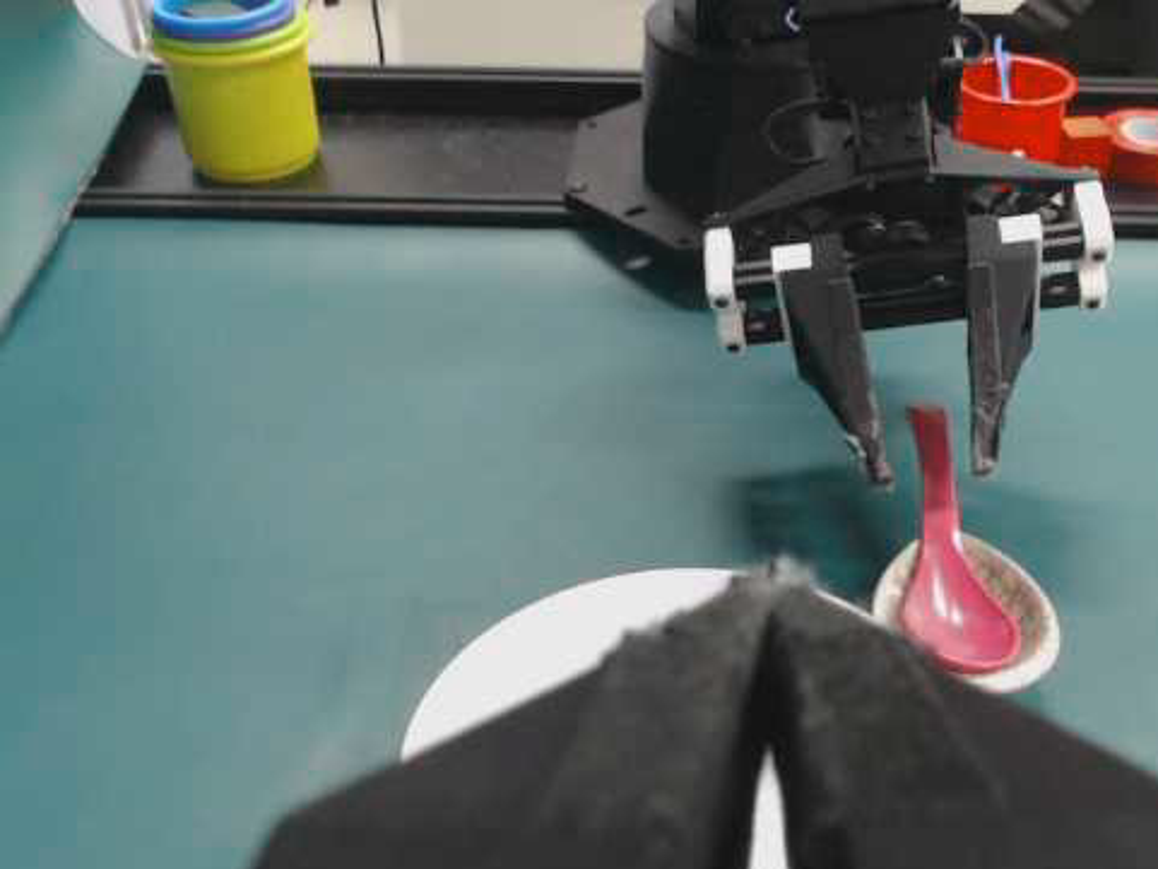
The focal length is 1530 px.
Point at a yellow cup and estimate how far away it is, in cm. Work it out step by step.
Location: (244, 99)
Edge pixels: (177, 114), (311, 89)
Apparent size = sqrt((311 - 177)^2 + (114 - 89)^2) = 136 px
Actual size: about 6.7 cm
Distance = focal length * actual size / apparent size = 1530 * 6.7 / 136 = 75.4 cm
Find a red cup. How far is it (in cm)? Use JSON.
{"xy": [1017, 102], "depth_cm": 76.9}
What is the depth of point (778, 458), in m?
0.606
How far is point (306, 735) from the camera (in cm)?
48.0
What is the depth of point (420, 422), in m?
0.618
